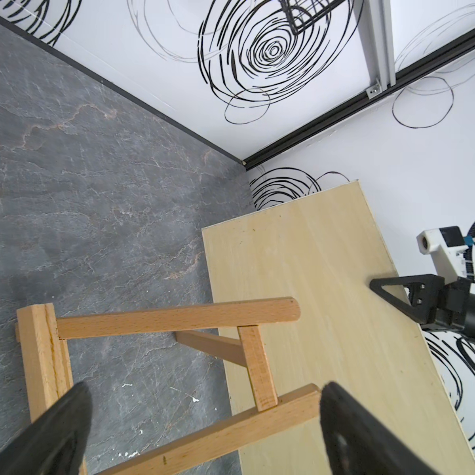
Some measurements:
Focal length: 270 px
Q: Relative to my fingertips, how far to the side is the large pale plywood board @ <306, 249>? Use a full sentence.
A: Measured left/right from the fingertips, the large pale plywood board @ <306, 249> sits 17.4 cm to the right.
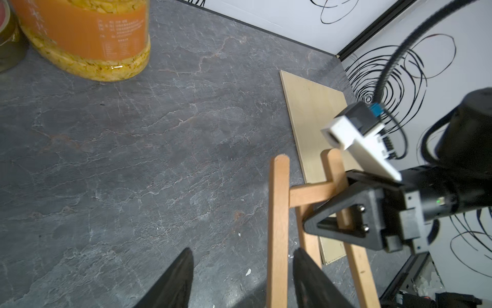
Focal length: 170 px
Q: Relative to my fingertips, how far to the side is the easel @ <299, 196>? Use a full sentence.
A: Measured left/right from the fingertips, the easel @ <299, 196> sits 6.1 cm to the right.
